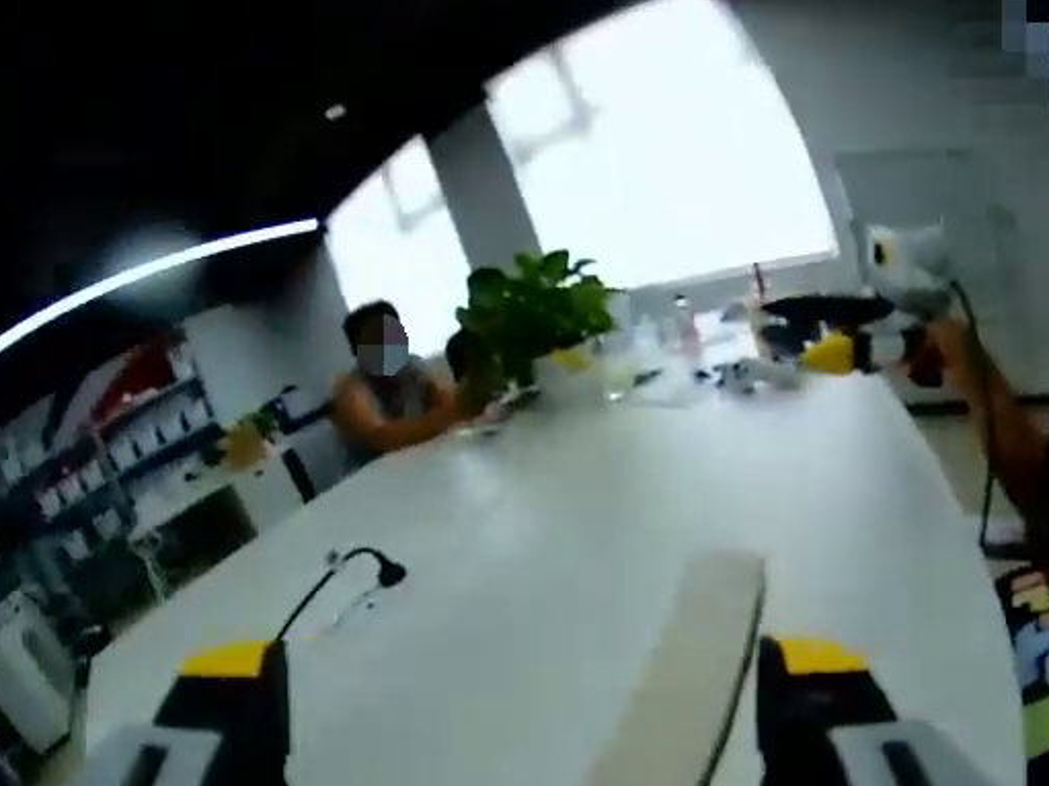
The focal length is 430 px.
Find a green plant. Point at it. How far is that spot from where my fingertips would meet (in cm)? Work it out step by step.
Where the fingertips would meet: pixel (519, 620), depth: about 12.4 cm
Green plant: pixel (534, 310), depth: about 96.3 cm
Ahead = object depth - fingertip depth = 96.3 - 12.4 = 83.9 cm
Right of the fingertips: about 1.9 cm
Down from the fingertips: about -38.6 cm
Straight-line distance = sqrt(ahead^2 + right^2 + down^2) = sqrt(83.9^2 + 1.9^2 + (-38.6)^2) = 92.4 cm
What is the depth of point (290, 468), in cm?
243.6
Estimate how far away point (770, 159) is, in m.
1.72
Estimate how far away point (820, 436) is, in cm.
46.1
